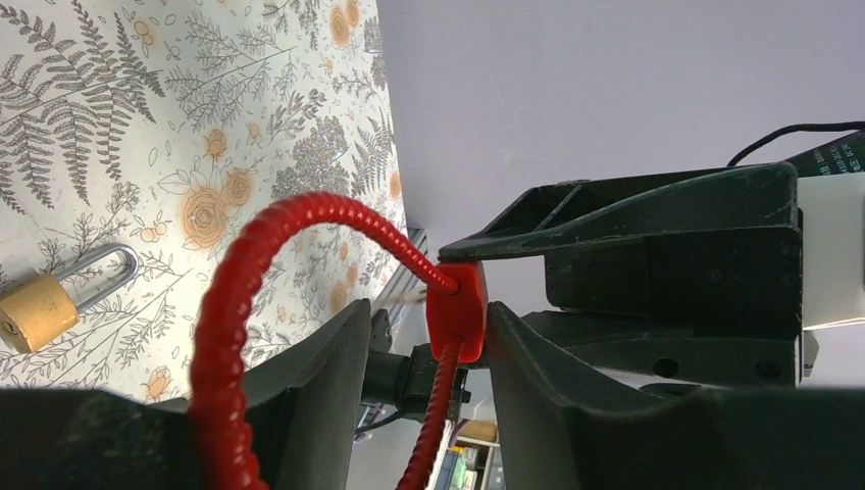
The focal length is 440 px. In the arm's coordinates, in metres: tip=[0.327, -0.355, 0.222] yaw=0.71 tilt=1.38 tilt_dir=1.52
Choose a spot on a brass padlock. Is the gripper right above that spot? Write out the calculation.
Brass padlock: at (40, 311)
Where the gripper would land: (428, 304)
Error right in the picture ≈ 0.006 m (as if seen from straight overhead; perspective puts the point's pixel left of the landing spot)
Error up in the picture ≈ -0.016 m
Picture right, in the arm's axes = (cos(yaw), sin(yaw)) = (cos(0.71), sin(0.71)) = (0.758, 0.652)
Picture up, in the arm's axes = (-sin(yaw), cos(yaw)) = (-0.652, 0.758)
Move = error right · picture right + error up · picture up = 0.006 · (0.758, 0.652) + (-0.016) · (-0.652, 0.758) = (0.015, -0.008) m
Target = tip + move = (0.327, -0.355) + (0.015, -0.008) = (0.342, -0.363) m
Length of the move = √(0.015² + (-0.008)²) = 0.017 m
Lined up (within 0.02 m)? 0.017 < 0.02, so yes
